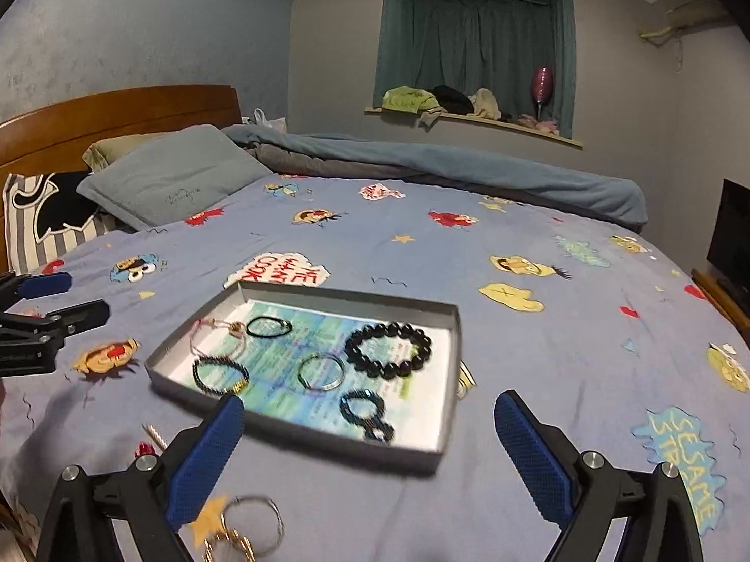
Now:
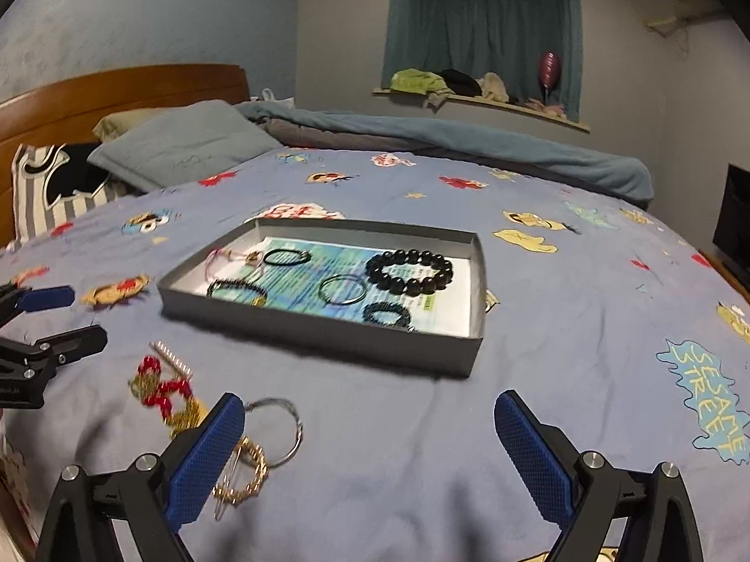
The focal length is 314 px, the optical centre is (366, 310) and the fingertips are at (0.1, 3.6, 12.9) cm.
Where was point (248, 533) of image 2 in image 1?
out of view
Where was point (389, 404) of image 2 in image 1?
[360, 502]
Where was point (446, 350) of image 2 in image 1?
[412, 459]
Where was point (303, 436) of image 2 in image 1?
[284, 529]
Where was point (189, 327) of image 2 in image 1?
[177, 409]
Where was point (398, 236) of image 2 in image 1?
[379, 306]
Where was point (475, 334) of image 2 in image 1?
[443, 436]
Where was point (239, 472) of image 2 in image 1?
[232, 556]
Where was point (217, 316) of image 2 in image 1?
[203, 403]
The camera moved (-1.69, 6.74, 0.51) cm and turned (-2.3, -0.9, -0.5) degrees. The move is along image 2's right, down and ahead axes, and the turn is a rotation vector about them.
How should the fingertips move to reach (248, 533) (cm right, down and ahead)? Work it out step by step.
Same point in image 1: out of view, so can't triangulate
Estimated depth: about 11.9 cm
Right of the camera: about -5.9 cm
Down from the camera: about 11.2 cm
From the fingertips = (right, down, depth) - fingertips = (-5.9, 11.2, 11.9) - (0.1, 3.6, 12.9) = (-6.0, 7.6, -1.0) cm
Between the fingers? no
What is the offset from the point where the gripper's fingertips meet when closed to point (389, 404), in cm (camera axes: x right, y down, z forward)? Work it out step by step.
Same point in image 1: (360, 502)
Lens distortion: too large to triangulate
Estimated depth: about 18.7 cm
Right of the camera: about 1.5 cm
Down from the camera: about 5.8 cm
From the fingertips = (right, down, depth) - fingertips = (1.5, 5.8, 18.7) - (0.1, 3.6, 12.9) = (1.4, 2.2, 5.8) cm
Between the fingers? no
